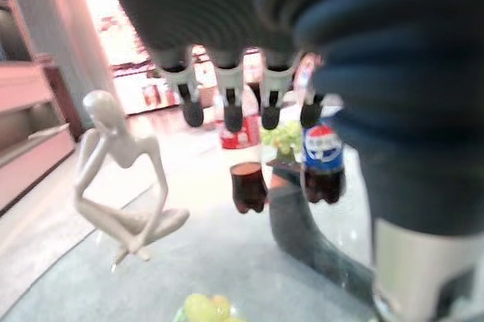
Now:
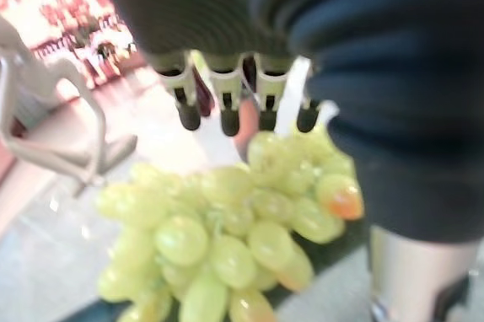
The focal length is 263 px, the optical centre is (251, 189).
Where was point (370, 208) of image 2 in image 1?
on the gripper
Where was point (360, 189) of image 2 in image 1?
on the gripper
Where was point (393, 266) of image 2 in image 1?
on the gripper
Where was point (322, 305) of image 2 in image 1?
out of view
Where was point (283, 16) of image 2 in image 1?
on the gripper
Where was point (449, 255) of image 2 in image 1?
on the gripper
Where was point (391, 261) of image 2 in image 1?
on the gripper
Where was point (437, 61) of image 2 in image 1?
on the gripper
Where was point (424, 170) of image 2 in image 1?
on the gripper
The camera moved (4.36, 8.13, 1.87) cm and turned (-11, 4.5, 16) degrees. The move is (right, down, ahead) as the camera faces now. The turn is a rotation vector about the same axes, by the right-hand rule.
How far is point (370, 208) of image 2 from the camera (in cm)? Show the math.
Same point in image 1: it moves with the camera, so can't triangulate
Estimated depth: about 6.2 cm
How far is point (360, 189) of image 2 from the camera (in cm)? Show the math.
Same point in image 1: it moves with the camera, so can't triangulate
Estimated depth: about 6.3 cm
